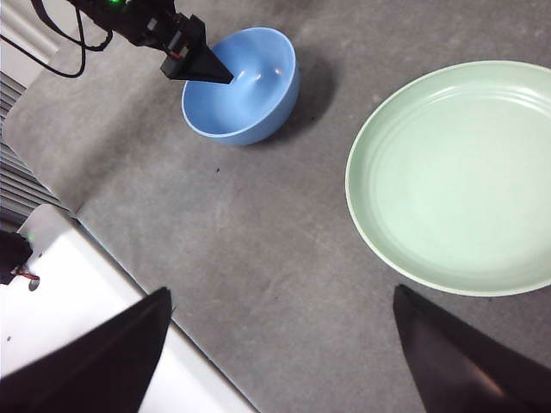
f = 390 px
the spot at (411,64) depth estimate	15 in
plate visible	Yes
